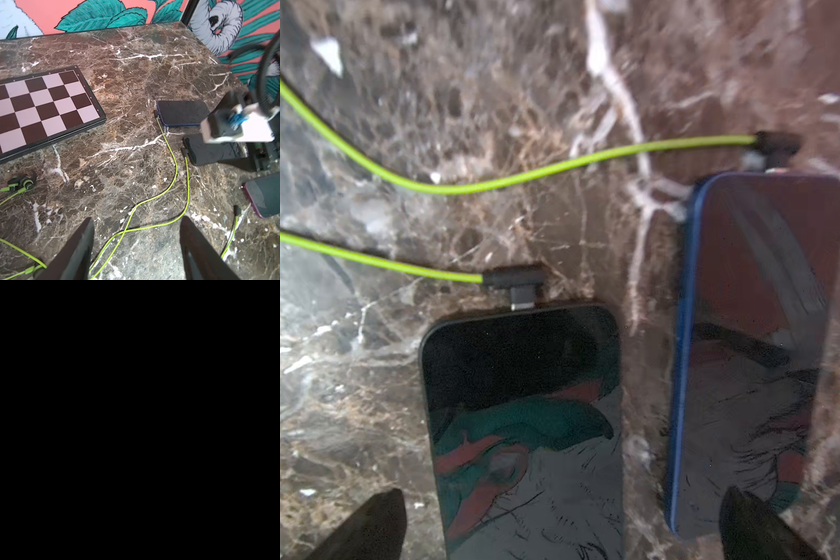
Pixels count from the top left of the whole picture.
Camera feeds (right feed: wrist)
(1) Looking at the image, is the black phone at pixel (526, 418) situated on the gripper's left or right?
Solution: left
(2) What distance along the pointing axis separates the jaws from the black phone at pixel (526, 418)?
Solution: 41 mm
